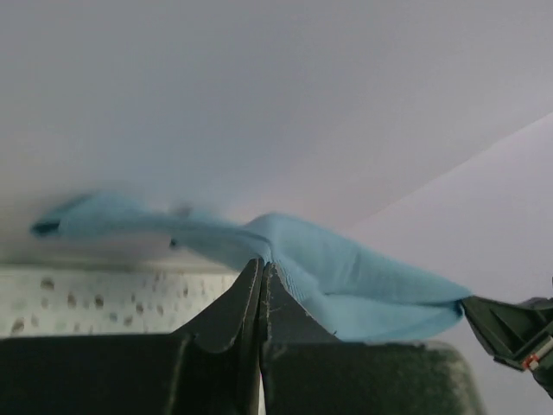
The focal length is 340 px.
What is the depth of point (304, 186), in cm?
60.0
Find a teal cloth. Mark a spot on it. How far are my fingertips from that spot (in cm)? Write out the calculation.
Where the fingertips would meet: at (263, 266), depth ≈ 14.8 cm
Teal cloth: at (409, 294), depth ≈ 37.3 cm
Forward = object depth - fingertip depth = 37.3 - 14.8 = 22.5 cm
Right of the fingertips ≈ 15.0 cm
Down from the fingertips ≈ 6.9 cm
Total distance = sqrt(forward^2 + right^2 + down^2) = sqrt(22.5^2 + 15.0^2 + 6.9^2) = 27.9 cm
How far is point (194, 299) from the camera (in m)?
0.684
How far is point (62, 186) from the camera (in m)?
0.396
